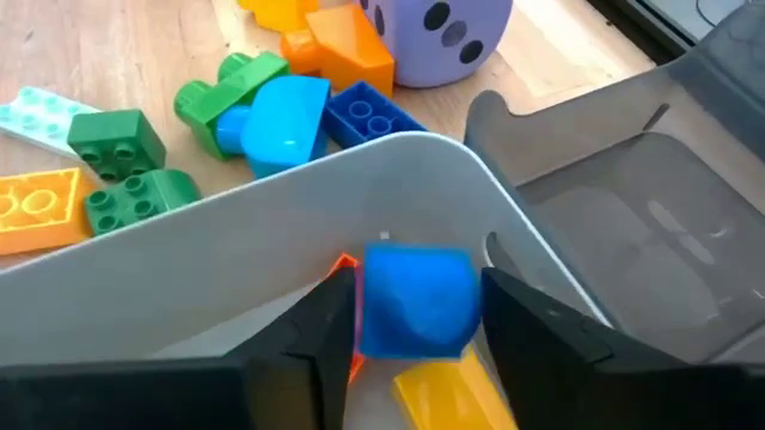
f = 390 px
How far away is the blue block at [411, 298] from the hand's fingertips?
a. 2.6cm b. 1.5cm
b
